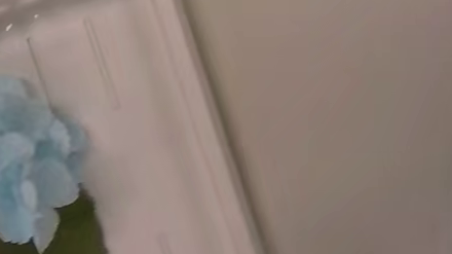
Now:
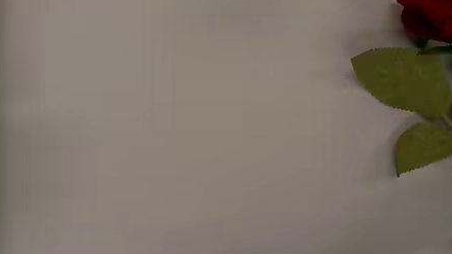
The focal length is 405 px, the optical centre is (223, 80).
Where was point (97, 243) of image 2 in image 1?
[333, 227]
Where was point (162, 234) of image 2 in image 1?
[380, 207]
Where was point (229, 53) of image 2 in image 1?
[388, 54]
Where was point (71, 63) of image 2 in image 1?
[270, 103]
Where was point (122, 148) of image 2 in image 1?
[329, 153]
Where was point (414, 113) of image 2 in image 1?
out of view
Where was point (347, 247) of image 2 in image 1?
out of view
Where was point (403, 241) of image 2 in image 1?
out of view
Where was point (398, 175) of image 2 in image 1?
out of view
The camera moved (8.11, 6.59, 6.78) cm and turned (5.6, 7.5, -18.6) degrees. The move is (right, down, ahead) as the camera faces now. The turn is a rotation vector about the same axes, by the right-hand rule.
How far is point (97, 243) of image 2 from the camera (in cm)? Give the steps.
Same point in image 1: (333, 227)
Lens distortion: small
Corrected for the turn = (333, 227) rotated by (-5.6, -7.5, 18.6) degrees = (222, 290)
Parallax in x = 222 − 97 = 125 px
Pixels from centre = 222 − 223 = -1 px
Depth = (focal length × move right − pixels from centre × move ahead) / parallax = (405 × 8.11 − (-1) × 6.78) / 125 = (3284.55 − (-6.78)) / 125 = 3291.33 / 125 = 26.3 cm
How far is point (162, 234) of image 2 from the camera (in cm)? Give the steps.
Same point in image 1: (380, 207)
Lens distortion: small
Corrected for the turn = (380, 207) rotated by (-5.6, -7.5, 18.6) degrees = (273, 282)
Parallax in x = 273 − 162 = 111 px
Pixels from centre = 273 − 223 = 50 px
Depth = (focal length × move right − pixels from centre × move ahead) / parallax = (405 × 8.11 − 50 × 6.78) / 111 = (3284.55 − 339) / 111 = 2945.55 / 111 = 26.5 cm
